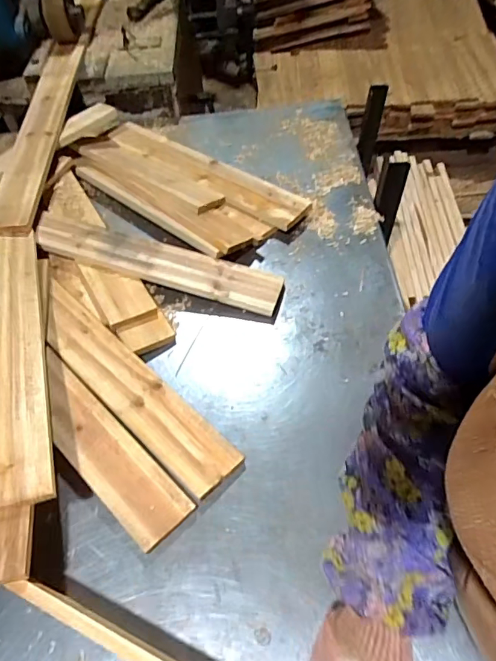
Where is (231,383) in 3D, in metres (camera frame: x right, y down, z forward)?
(-0.025, 0.078, 0.674)

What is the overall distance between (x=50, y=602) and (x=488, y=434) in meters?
0.431

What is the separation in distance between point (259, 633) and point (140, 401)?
12.29 inches

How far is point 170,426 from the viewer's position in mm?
604

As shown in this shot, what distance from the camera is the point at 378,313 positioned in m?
0.737

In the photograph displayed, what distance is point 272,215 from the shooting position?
86.2cm

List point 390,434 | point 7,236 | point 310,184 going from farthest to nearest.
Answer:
point 310,184 → point 7,236 → point 390,434

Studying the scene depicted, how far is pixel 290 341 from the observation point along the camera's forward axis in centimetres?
71.4

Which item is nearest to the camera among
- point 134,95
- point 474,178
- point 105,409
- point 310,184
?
point 105,409

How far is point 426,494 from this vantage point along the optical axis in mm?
377

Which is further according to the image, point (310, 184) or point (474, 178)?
point (474, 178)

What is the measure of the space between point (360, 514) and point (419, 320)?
17.2cm

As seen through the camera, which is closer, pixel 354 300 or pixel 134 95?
pixel 354 300

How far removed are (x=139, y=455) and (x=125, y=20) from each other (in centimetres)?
106.8

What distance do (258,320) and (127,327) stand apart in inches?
8.13

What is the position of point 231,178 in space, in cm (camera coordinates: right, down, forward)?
(-3.5, -29.3, 91.0)

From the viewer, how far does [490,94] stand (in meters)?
1.753

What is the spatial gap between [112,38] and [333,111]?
0.552 m

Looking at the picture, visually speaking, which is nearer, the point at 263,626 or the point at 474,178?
the point at 263,626

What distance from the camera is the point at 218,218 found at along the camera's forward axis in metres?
0.843

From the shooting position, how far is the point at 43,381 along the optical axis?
1.874ft

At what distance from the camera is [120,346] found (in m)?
0.677

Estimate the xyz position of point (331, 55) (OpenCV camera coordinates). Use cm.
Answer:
(34.2, -114.5, 202.8)
